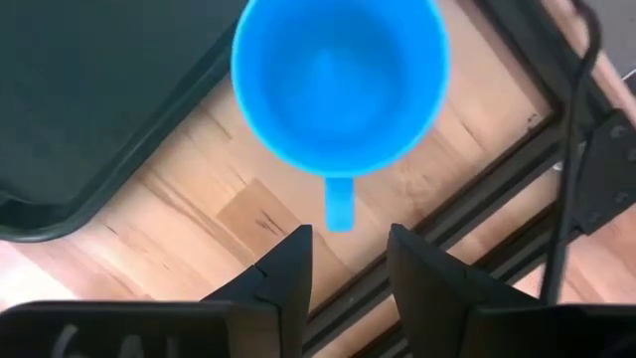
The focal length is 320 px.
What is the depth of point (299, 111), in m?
0.204
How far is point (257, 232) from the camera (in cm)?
24.1
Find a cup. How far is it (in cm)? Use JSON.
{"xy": [340, 84], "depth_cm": 20.0}
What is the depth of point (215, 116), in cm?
21.9
